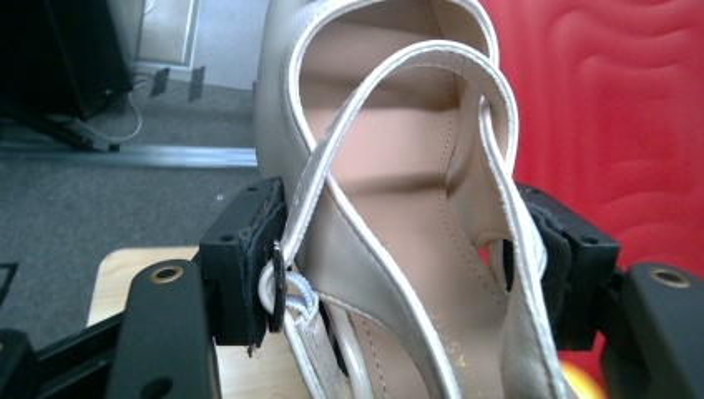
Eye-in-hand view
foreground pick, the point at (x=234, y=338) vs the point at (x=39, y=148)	The point at (x=234, y=338)
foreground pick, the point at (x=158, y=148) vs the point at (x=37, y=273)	The point at (x=37, y=273)
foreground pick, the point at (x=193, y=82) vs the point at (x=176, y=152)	The point at (x=176, y=152)
